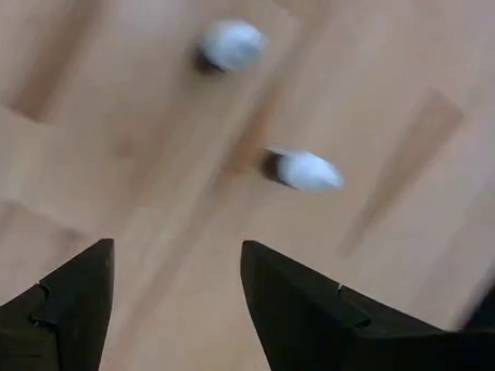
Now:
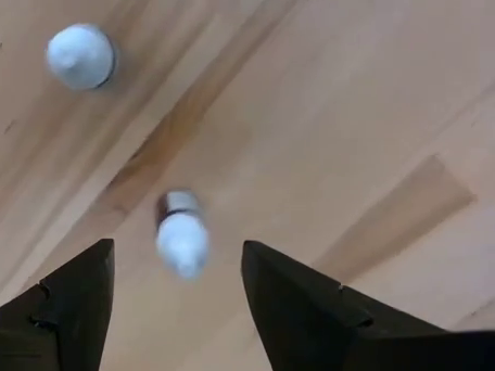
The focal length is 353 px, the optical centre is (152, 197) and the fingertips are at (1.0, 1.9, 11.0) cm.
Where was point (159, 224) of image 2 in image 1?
[269, 168]
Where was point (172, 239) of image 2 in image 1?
[307, 166]
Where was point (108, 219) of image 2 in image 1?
[224, 178]
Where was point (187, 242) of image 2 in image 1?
[318, 164]
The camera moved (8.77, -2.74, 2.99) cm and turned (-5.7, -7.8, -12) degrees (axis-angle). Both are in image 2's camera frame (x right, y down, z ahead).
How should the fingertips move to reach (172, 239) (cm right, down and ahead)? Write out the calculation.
In image 1: (307, 166)
Lens distortion: small
With the camera's turn undone = (307, 166) rotated by (5.7, 7.8, 12) degrees = (377, 168)
Disparity in x = 377 − 172 = 205 px
Pixels from centre = 377 − 152 = 225 px
Depth = (focal length × move right − pixels from centre × move ahead) / disparity = (353 × 8.77 − 225 × 2.99) / 205 = (3095.81 − 672.75) / 205 = 2423.06 / 205 = 11.8 cm
Right of the camera = (x − centre x) × depth / focal length = (172 − 152) × 11.8 / 353 = 0.7 cm
Down from the camera = (y − centre y) × depth / focal length = (239 − 197) × 11.8 / 353 = 1.4 cm
From the fingertips = (right, down, depth) − fingertips = (0.7, 1.4, 11.8) − (1.0, 1.9, 11.0) = (-0.3, -0.5, 0.8) cm
Between the fingers? maybe
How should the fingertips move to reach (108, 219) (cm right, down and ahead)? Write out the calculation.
In image 1: (224, 178)
Lens distortion: small
With the camera's turn undone = (224, 178) rotated by (5.7, 7.8, 12) degrees = (283, 163)
Disparity in x = 283 − 108 = 175 px
Pixels from centre = 283 − 152 = 131 px
Depth = (focal length × move right − pixels from centre × move ahead) / disparity = (353 × 8.77 − 131 × 2.99) / 175 = (3095.81 − 391.69) / 175 = 2704.12 / 175 = 15.5 cm
Right of the camera = (x − centre x) × depth / focal length = (108 − 152) × 15.5 / 353 = -1.9 cm
Down from the camera = (y − centre y) × depth / focal length = (219 − 197) × 15.5 / 353 = 1.0 cm
From the fingertips = (right, down, depth) − fingertips = (-1.9, 1.0, 15.5) − (1.0, 1.9, 11.0) = (-2.9, -0.9, 4.5) cm
Between the fingers? no
